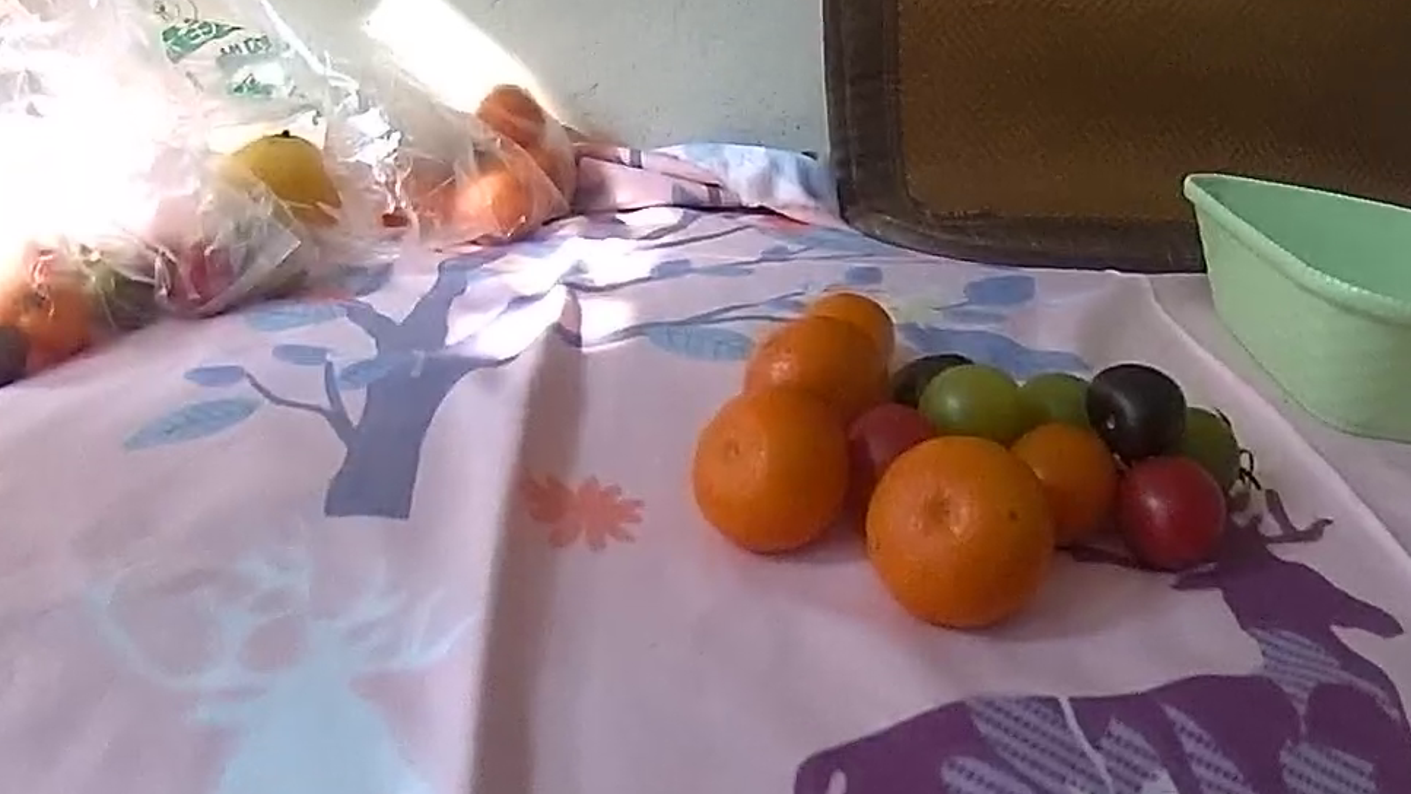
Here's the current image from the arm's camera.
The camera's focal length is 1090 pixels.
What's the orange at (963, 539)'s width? 0.041 m
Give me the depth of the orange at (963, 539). 0.227 m
